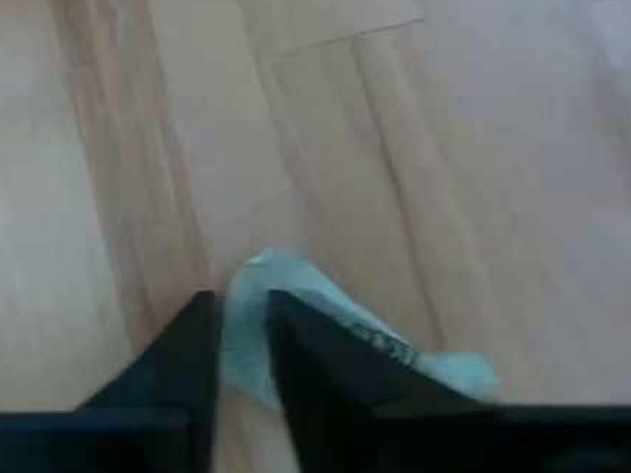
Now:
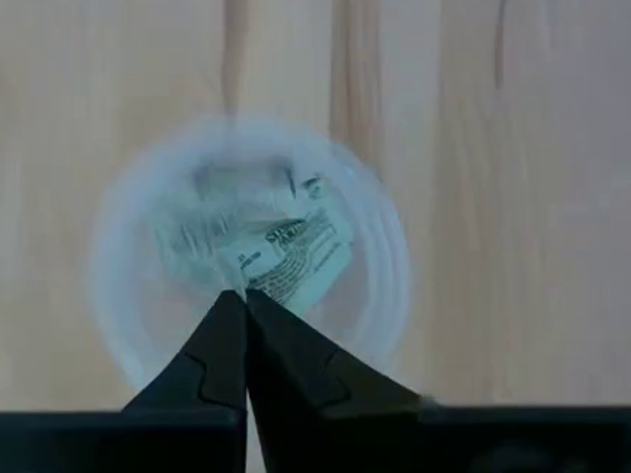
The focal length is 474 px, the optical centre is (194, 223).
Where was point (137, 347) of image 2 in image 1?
out of view
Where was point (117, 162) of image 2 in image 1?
out of view
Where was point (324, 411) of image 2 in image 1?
on the gripper
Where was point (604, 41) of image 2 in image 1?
[620, 288]
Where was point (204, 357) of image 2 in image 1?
on the gripper
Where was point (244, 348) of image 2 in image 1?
on the gripper
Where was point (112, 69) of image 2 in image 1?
out of view
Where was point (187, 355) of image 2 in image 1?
on the gripper
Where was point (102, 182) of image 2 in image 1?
out of view
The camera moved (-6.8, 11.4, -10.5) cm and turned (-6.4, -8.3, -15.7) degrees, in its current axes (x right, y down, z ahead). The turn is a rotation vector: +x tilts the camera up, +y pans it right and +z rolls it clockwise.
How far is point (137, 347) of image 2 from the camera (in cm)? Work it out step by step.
Match in image 1: out of view, so can't triangulate
Depth ≈ 22.1 cm
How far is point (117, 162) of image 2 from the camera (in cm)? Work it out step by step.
Match in image 1: out of view, so can't triangulate
Depth ≈ 22.2 cm
